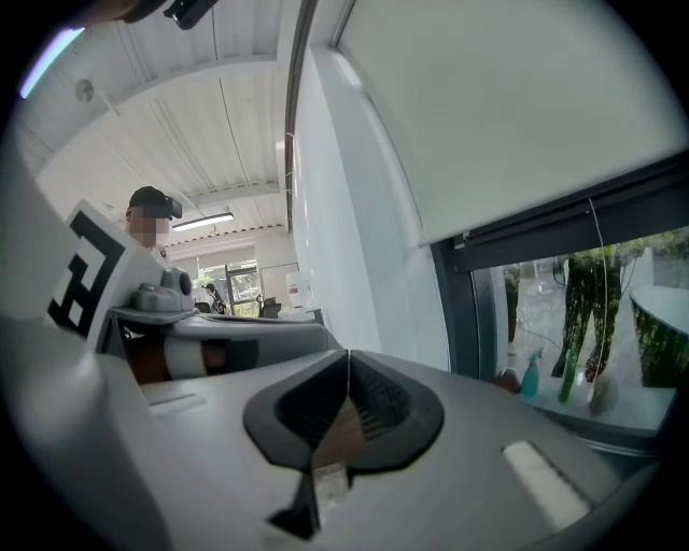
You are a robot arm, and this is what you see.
Quick check: how far is the spot at 422,313 from the spot at 486,214, in mm? Leave out the unit.
=> 286
Guess how far the spot at 282,180 is from the lens. Answer in mm. Leave out the unit.
=> 2206
Work out how far the spot at 284,152 is from the spot at 213,152. Answer in mm. Leave out the unit.
=> 947
How far back from the lens is the spot at 284,152, in mm? Leave out the unit.
=> 1660
Find how much deeper the spot at 315,253 is than the spot at 422,313 in this image. Answer in mm. Leave out the unit.
=> 610
Is the spot at 355,278 in excess of 210 millimeters from the lens?
=> yes
